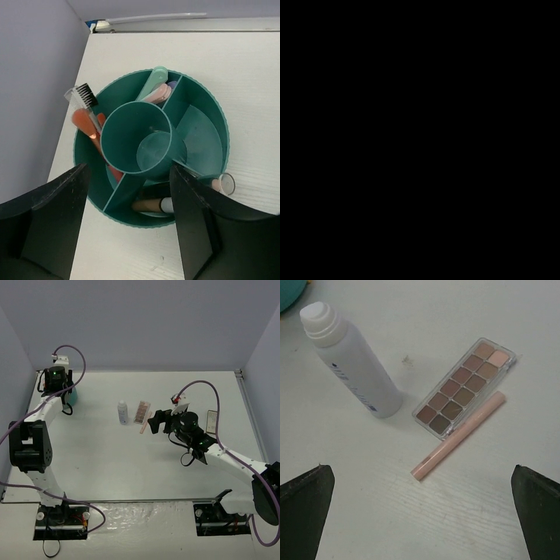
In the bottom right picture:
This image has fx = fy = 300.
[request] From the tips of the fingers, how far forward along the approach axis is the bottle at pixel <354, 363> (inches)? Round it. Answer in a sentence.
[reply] Projected onto the approach axis, the distance from the fingertips to the bottle at pixel <354, 363> comes to 6 inches.
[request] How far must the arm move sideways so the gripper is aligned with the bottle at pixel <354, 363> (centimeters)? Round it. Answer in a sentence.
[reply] For the fingers to line up with the bottle at pixel <354, 363>, the hand should shift 6 centimeters to the left.
